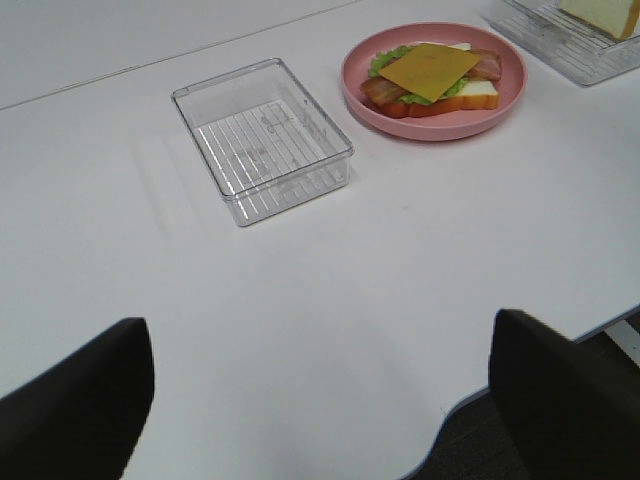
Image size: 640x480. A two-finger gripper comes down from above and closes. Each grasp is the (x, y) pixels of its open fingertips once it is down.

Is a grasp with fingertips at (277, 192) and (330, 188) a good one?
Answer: No

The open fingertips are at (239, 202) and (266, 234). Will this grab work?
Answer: No

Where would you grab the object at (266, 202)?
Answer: [[299, 137], [341, 122]]

